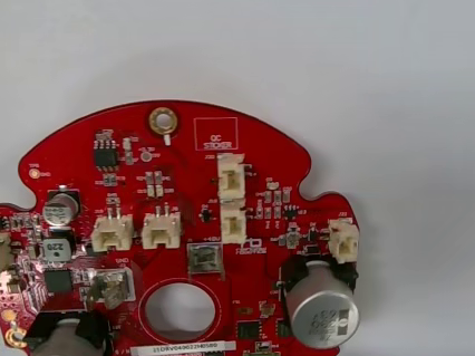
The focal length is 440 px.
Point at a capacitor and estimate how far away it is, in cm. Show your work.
Location: (320, 307)
Endpoints: (306, 265), (333, 346)
Span in the image = sqrt((333 - 306)^2 + (346 - 265)^2) = 85 px
Physical span: about 1.9 cm
Distance from the camera = focal length * physical span / span in the image = 440 * 1.9 / 85 = 9.8 cm
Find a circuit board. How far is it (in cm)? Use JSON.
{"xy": [145, 199], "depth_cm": 10.1}
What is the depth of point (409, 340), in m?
0.125
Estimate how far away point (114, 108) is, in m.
0.094
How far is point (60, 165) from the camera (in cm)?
9.8
